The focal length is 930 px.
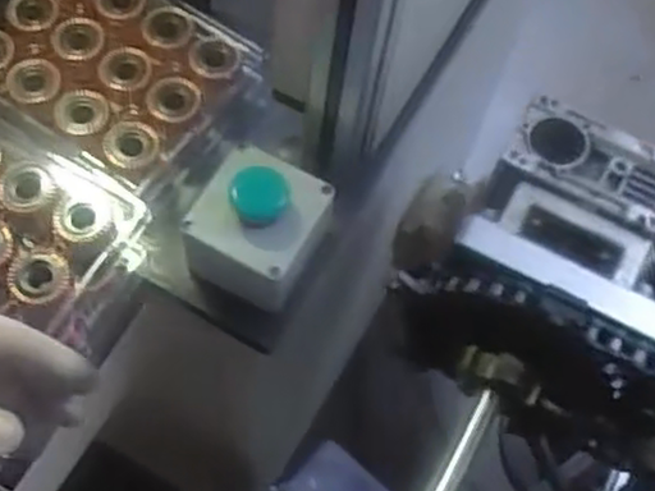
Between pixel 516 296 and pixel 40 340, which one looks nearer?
pixel 40 340

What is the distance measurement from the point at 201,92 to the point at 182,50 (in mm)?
38

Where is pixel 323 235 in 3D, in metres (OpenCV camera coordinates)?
(-0.003, -0.007, 0.675)

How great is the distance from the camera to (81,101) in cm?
64.7

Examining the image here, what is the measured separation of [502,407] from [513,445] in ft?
2.098

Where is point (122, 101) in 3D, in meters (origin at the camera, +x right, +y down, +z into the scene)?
(-0.146, -0.103, 0.657)

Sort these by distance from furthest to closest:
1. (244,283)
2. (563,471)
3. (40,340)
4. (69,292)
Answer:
1. (563,471)
2. (244,283)
3. (69,292)
4. (40,340)

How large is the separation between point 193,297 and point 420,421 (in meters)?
0.813

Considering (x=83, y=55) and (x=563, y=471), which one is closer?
(x=83, y=55)

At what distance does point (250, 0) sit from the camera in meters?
0.785

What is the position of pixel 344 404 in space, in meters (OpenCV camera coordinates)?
(0.026, 0.242, 1.422)

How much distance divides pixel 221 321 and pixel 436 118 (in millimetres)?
575

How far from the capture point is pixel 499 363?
0.641 meters

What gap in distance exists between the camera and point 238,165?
0.619 metres

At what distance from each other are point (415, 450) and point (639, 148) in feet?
2.586

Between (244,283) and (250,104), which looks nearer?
(244,283)

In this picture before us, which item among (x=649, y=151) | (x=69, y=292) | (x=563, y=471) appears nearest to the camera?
(x=69, y=292)

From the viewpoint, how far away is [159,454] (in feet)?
3.693

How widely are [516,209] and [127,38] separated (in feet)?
1.012

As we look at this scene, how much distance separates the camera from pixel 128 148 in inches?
24.89

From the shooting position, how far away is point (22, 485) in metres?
0.604

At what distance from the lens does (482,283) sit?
24.42 inches

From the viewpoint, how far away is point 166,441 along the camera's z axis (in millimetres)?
1088
